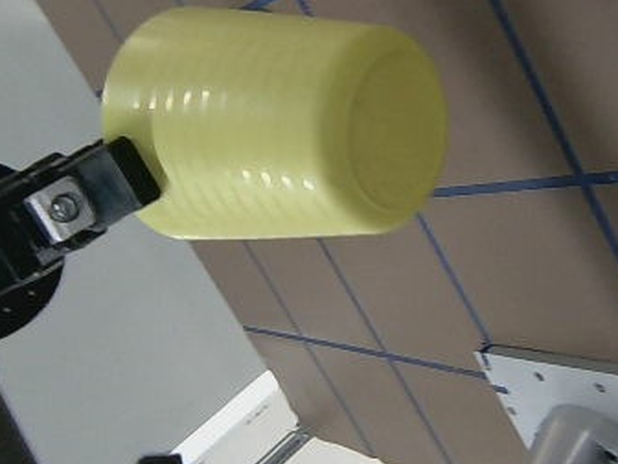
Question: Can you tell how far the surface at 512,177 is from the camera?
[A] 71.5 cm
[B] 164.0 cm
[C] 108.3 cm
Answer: [A]

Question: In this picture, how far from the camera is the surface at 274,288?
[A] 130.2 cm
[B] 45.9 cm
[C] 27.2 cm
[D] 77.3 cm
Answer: [A]

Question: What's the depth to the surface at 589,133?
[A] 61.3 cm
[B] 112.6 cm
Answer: [A]

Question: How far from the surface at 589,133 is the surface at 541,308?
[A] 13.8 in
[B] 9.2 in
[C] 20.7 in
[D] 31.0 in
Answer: [B]

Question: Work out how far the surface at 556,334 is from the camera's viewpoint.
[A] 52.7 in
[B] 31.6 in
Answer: [B]

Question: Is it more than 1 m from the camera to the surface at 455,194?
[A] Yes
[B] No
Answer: [B]

